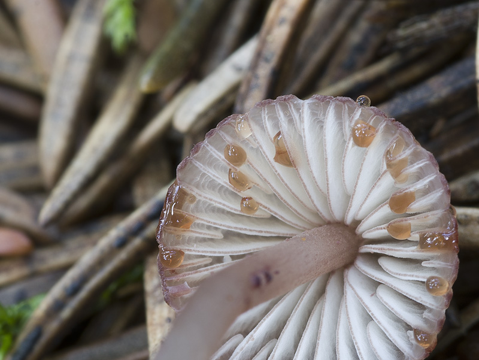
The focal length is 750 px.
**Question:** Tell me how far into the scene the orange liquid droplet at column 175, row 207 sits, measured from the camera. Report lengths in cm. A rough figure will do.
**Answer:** Somewhere near 3 centimetres.

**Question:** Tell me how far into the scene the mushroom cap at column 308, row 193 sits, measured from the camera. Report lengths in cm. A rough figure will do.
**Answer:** Somewhere near 3 centimetres.

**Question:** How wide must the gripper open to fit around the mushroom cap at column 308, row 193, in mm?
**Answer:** About 10 millimetres across.

